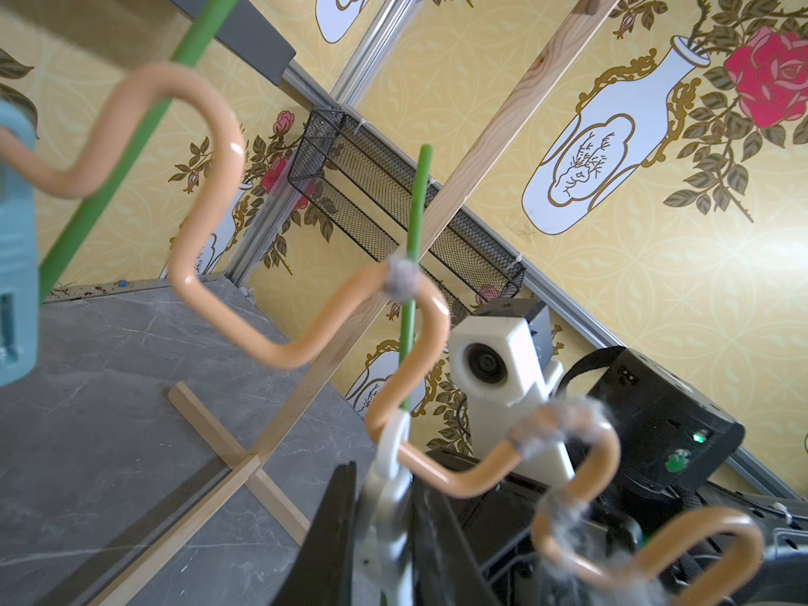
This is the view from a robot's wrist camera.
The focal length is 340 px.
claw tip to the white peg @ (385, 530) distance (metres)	0.017
